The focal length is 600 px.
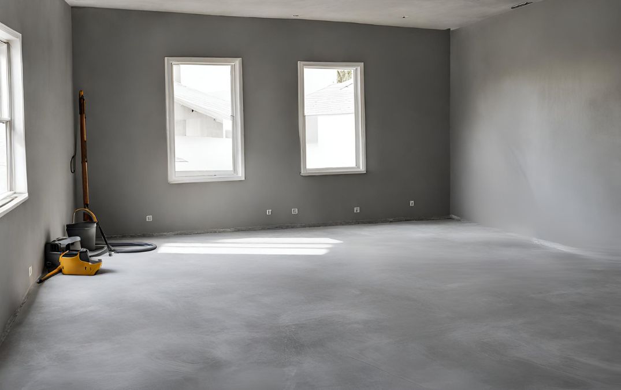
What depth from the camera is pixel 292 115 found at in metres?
8.49

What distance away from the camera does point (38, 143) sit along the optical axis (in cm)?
550

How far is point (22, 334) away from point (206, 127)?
4605mm

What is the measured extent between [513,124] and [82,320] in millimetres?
5840

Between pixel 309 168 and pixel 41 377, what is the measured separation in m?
5.80

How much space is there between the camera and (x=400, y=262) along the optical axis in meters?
6.20

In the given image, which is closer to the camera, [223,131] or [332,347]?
[332,347]

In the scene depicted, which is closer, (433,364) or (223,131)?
(433,364)

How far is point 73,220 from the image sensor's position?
741 cm

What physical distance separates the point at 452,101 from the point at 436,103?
0.25 m

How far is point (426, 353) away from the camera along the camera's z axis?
3588mm

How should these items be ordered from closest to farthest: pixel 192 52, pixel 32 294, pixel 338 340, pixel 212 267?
pixel 338 340 → pixel 32 294 → pixel 212 267 → pixel 192 52

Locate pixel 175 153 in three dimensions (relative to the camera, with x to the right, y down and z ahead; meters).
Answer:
(-1.81, -0.55, 8.04)

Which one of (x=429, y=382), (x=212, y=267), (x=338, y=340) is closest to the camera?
(x=429, y=382)

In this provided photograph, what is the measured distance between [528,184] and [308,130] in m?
3.10

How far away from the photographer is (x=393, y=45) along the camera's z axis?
8898 mm

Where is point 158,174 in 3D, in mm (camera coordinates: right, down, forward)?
(-2001, -274, 7930)

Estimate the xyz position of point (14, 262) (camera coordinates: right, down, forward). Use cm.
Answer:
(-221, 50, 449)

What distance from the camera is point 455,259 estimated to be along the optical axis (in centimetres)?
632

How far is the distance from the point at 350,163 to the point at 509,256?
3156 millimetres

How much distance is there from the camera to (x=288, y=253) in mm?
6715

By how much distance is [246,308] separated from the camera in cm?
457

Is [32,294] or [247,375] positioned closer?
[247,375]
